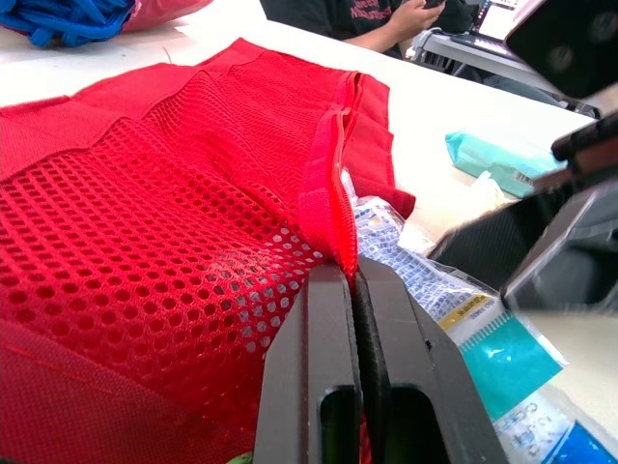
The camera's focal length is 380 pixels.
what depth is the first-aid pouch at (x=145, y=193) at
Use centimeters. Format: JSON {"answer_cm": 12.7}
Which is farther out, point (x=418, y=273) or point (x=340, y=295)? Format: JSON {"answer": "point (x=418, y=273)"}
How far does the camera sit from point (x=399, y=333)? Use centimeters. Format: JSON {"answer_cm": 6.4}
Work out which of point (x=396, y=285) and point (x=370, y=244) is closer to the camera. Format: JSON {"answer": "point (x=396, y=285)"}
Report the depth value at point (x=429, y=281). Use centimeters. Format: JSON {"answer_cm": 11.0}
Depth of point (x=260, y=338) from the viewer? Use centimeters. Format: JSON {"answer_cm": 9.1}
